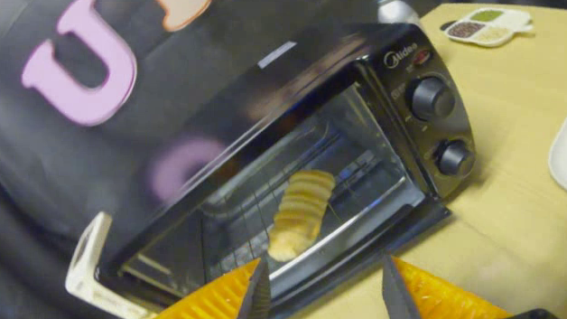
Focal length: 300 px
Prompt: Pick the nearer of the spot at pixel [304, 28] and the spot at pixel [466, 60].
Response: The spot at pixel [466, 60] is closer to the camera.

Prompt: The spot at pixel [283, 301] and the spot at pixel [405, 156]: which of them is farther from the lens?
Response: The spot at pixel [283, 301] is further.

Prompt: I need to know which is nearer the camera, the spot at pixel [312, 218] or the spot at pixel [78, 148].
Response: It looks like the spot at pixel [312, 218] is nearer.

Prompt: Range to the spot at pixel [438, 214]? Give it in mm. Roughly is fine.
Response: Looks like 230mm.

